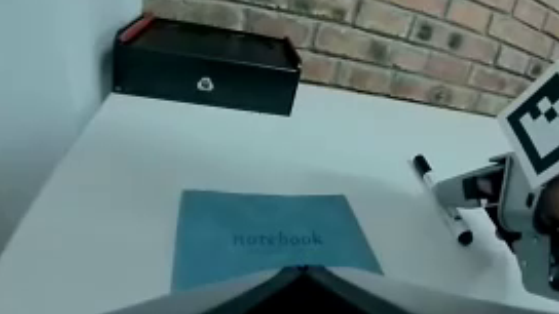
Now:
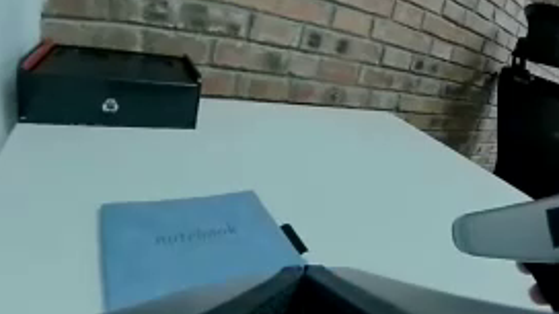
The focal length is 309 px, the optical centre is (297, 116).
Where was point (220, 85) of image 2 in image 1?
[320, 71]
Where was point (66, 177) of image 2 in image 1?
[152, 156]
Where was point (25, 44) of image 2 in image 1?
[125, 15]
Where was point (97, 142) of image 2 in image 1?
[188, 122]
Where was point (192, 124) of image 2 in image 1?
[287, 111]
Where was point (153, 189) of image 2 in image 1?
[239, 180]
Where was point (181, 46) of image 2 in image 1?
[283, 28]
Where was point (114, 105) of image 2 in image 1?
[209, 84]
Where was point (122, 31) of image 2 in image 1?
[224, 9]
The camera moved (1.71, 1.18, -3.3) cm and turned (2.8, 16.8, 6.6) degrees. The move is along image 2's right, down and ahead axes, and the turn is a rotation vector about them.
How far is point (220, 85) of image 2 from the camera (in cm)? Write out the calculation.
Same point in image 1: (320, 71)
Lens distortion: small
Without the rotation = (320, 71) rotated by (-2.8, -16.8, -6.6) degrees = (224, 88)
Disparity in x = 224 − 220 = 4 px, too small to triangulate
Depth by eye ≈ 59.5 cm
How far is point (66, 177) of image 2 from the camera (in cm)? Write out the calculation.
Same point in image 1: (152, 156)
Lens distortion: too large to triangulate
Depth by eye ≈ 26.8 cm
